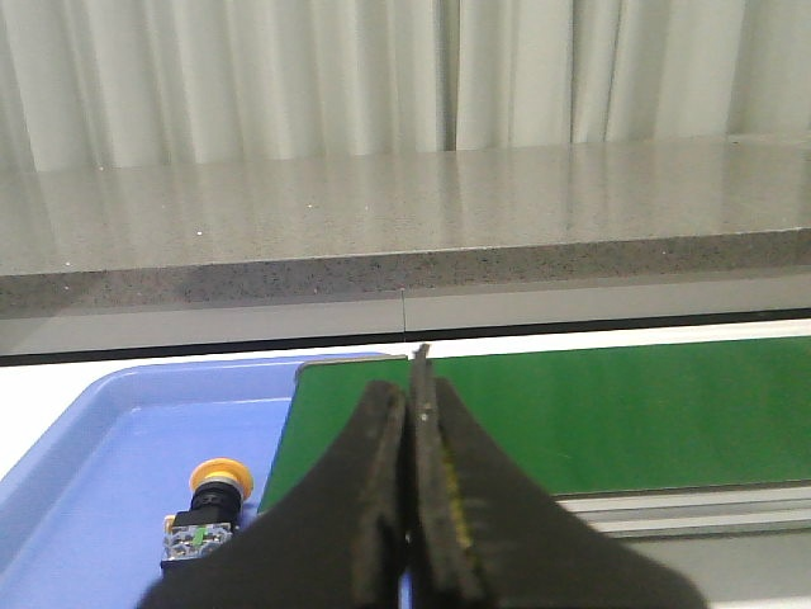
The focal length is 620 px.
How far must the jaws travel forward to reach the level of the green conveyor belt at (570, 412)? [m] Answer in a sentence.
The gripper's remaining advance to be level with the green conveyor belt at (570, 412) is 0.221 meters.
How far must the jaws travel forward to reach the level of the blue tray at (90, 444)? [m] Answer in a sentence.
The gripper's remaining advance to be level with the blue tray at (90, 444) is 0.302 meters.
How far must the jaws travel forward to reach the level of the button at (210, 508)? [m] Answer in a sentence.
The gripper's remaining advance to be level with the button at (210, 508) is 0.195 meters.
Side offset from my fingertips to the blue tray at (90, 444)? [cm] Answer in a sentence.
With respect to the gripper tips, the lateral displacement of the blue tray at (90, 444) is 23.0 centimeters left.
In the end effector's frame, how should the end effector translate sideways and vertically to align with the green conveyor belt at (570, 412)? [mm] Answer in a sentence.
To center the green conveyor belt at (570, 412) on the tool axis, the gripper moves 101 millimeters right and 132 millimeters down.
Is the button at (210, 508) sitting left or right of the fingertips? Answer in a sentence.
Horizontally, the button at (210, 508) is offset from the gripper to the left.
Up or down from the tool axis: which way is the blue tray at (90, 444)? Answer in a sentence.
To aim directly at the blue tray at (90, 444), the end effector must shift, in its own frame, down.
